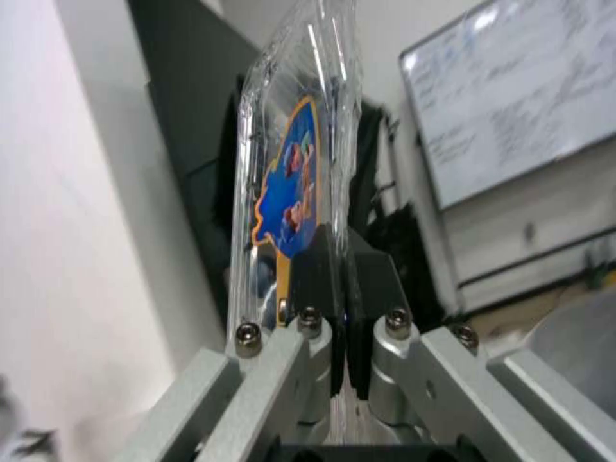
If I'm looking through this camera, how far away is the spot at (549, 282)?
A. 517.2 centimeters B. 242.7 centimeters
B
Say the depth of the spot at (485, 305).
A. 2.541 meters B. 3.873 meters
A
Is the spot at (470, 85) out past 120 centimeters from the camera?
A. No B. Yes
B
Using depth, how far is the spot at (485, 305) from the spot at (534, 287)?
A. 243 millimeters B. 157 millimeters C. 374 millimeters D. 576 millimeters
C
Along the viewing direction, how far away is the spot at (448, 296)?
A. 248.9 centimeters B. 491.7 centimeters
A
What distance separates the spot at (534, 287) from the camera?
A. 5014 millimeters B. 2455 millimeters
B
